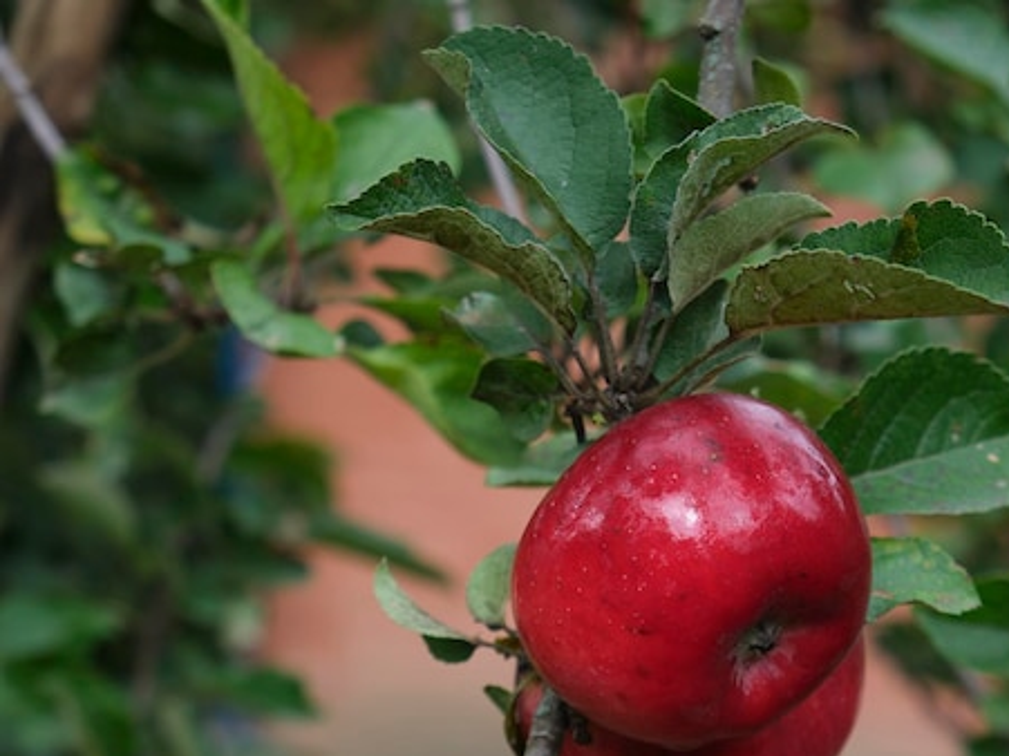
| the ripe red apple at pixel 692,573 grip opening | 74 millimetres |
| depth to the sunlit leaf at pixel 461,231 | 499 millimetres |
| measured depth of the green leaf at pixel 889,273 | 482 millimetres |
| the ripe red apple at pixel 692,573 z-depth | 500 millimetres |
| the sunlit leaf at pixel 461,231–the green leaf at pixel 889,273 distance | 87 millimetres |
